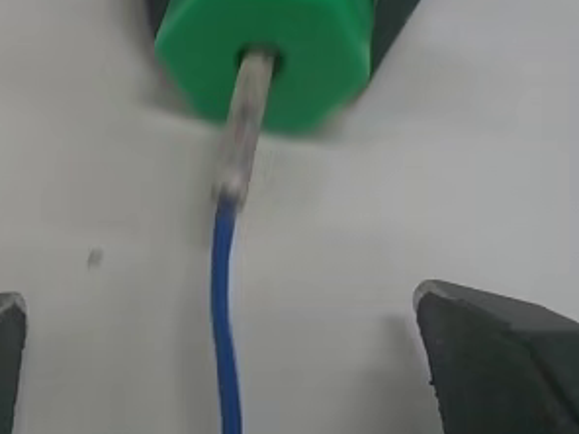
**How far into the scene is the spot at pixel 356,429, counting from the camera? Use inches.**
4.0 inches

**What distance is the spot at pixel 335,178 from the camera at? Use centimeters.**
12.4 centimeters

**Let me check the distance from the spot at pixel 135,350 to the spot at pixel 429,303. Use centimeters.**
3.8 centimeters

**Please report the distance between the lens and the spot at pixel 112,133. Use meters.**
0.121 meters

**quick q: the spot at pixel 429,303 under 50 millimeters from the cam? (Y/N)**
N

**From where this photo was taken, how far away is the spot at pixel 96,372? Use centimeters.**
9.8 centimeters

